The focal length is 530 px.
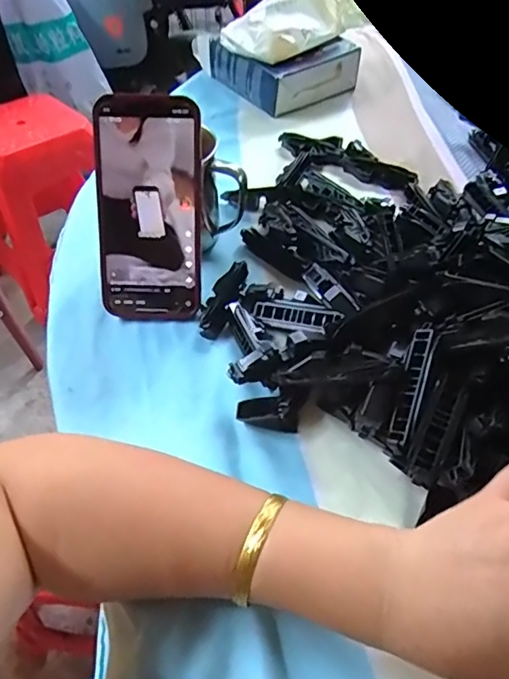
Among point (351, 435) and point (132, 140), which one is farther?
point (132, 140)

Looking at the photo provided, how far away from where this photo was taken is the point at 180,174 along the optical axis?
38.7cm

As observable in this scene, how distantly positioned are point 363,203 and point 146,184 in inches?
8.74

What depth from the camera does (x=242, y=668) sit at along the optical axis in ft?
0.847

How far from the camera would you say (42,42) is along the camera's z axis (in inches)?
74.80

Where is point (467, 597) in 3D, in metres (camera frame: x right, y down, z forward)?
(0.087, 0.105, 0.213)

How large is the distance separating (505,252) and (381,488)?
176 millimetres

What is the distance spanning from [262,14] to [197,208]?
0.384m

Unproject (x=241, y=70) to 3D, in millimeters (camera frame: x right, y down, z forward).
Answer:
(-16, -340, 665)

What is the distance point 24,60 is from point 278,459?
2.195 meters

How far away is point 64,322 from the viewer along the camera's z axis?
1.396 ft

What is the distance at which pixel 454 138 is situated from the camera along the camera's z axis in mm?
612

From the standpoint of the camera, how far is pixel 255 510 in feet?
0.817

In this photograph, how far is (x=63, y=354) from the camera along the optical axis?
39.9cm

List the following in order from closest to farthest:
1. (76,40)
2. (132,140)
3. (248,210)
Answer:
(132,140), (248,210), (76,40)

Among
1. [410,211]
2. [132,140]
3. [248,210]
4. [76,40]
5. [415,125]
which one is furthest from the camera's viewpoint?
[76,40]

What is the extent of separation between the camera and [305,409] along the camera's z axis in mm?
356

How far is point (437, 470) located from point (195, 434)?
15.1 centimetres

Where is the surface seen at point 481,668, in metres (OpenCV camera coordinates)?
(0.091, 0.132, 0.211)

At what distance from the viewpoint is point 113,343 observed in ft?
1.329

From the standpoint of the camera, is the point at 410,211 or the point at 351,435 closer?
the point at 351,435

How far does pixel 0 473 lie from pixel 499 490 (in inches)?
9.60

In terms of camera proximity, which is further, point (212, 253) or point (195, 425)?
point (212, 253)
